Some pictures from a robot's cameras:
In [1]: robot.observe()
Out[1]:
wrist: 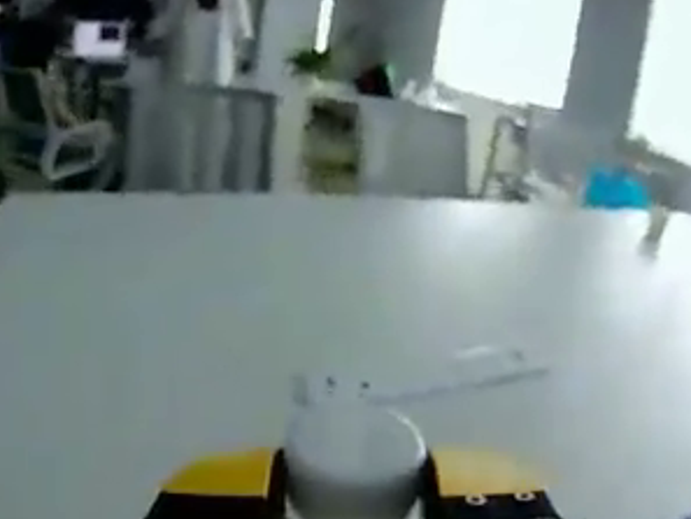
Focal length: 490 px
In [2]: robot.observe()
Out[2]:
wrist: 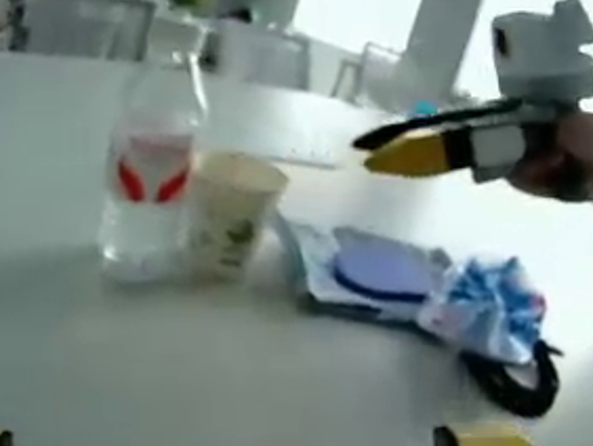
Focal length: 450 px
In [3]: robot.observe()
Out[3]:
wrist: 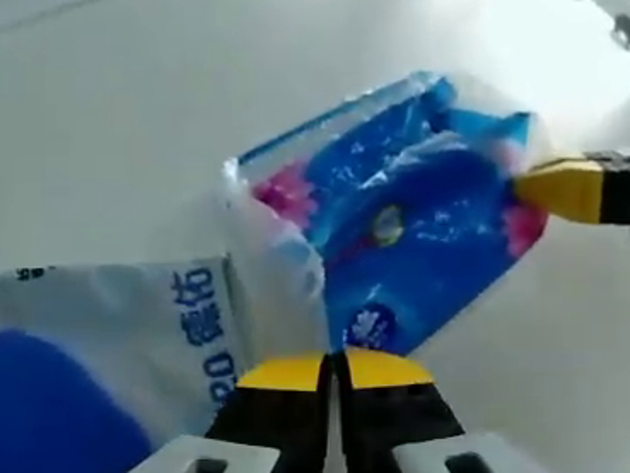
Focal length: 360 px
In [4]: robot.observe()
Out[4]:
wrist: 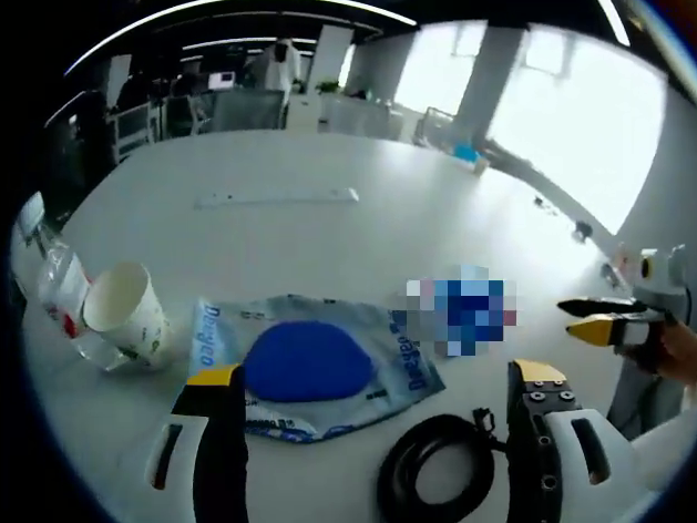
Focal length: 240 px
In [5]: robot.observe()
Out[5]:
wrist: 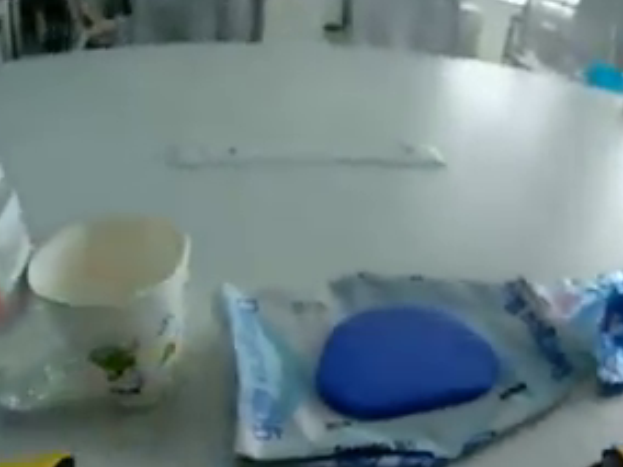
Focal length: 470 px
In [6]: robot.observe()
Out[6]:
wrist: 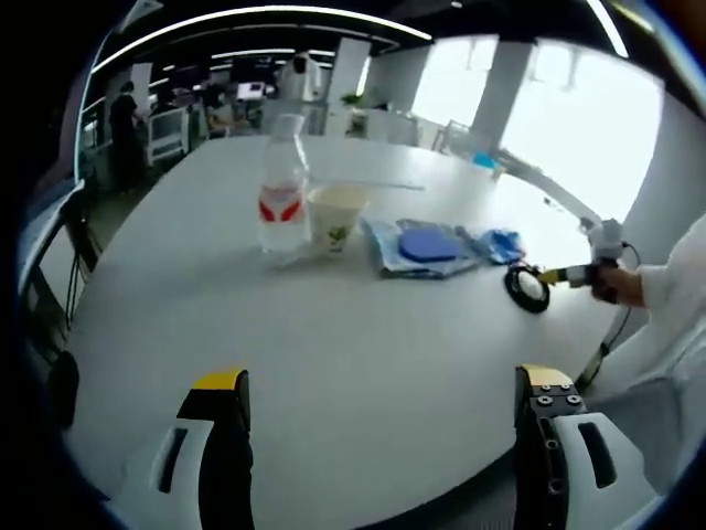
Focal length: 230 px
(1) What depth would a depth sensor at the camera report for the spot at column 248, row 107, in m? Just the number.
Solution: 2.22
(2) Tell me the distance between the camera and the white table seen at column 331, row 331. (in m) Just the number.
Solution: 0.23
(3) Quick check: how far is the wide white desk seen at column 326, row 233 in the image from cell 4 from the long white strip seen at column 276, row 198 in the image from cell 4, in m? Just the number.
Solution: 0.13
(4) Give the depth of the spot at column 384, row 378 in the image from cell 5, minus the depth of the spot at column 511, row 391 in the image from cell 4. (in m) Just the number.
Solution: 0.16
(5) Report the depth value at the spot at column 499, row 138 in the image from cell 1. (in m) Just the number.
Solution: 3.20
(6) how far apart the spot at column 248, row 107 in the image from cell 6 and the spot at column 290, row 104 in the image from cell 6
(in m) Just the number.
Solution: 1.93
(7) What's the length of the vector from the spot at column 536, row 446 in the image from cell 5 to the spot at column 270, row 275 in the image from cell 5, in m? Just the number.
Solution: 0.20
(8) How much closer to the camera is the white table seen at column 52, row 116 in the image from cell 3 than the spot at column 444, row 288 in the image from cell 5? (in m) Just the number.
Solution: 0.15
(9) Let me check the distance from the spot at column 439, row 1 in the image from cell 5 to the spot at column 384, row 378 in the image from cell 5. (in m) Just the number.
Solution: 1.61
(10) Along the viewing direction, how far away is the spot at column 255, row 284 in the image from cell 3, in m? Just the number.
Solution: 0.13
